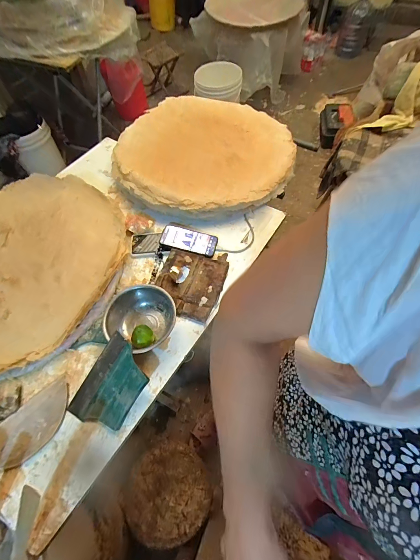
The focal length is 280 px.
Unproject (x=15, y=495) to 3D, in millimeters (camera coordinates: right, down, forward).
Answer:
(-367, 407, 520)

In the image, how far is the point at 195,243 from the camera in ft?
2.60

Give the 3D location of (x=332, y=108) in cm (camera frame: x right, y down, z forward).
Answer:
(89.1, -125.0, 200.3)

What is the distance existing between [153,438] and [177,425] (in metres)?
0.11

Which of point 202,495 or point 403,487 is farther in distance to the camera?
point 202,495

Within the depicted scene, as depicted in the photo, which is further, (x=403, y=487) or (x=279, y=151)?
(x=279, y=151)

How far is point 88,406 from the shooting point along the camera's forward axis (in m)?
0.58

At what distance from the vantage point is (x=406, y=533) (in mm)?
179

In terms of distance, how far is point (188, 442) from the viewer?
1120mm

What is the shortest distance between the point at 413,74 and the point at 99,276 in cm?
129.6

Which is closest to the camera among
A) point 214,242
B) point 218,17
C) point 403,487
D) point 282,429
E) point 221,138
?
point 403,487

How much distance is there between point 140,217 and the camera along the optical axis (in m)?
0.85

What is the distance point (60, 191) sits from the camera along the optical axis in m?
0.89

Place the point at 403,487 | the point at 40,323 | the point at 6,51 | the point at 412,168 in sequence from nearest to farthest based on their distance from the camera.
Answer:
the point at 412,168 → the point at 403,487 → the point at 40,323 → the point at 6,51

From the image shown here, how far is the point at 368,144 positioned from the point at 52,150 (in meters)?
1.95

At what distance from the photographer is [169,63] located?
2.31 meters

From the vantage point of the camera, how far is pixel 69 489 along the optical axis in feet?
1.71

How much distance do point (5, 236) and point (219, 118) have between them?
85.2 centimetres

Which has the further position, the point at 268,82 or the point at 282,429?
the point at 268,82

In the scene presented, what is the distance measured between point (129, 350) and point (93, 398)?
127 mm

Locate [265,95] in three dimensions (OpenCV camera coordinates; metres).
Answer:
(0.445, -1.488, 2.217)

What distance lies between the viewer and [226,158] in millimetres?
958

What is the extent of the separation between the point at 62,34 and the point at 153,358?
5.834ft
